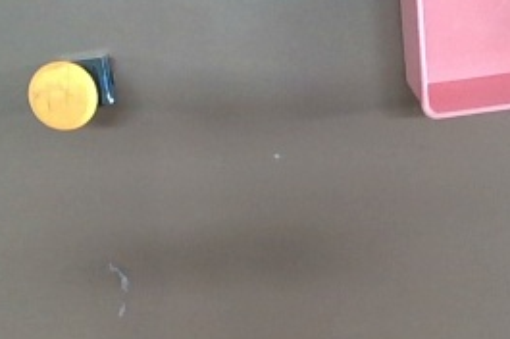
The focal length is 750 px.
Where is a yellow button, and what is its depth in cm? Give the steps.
Pixel: (60, 89)
Opposite edges: (29, 95), (97, 95)
Size in pixels = 97 - 29 = 68 px
Actual size ≈ 3.8 cm
Distance = focal length · actual size / size in pixels = 750 · 3.8 / 68 = 41.9 cm
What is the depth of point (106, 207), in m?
0.524
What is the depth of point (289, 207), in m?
0.526
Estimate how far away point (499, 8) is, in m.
0.484
